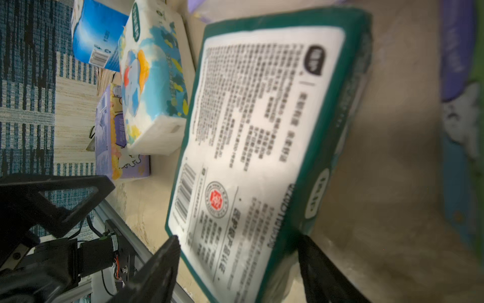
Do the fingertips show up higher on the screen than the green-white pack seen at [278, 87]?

No.

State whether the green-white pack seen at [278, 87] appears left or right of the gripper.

Right.

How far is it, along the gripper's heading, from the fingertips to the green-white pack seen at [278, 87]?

11mm.

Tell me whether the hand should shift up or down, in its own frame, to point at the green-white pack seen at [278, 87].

Up.

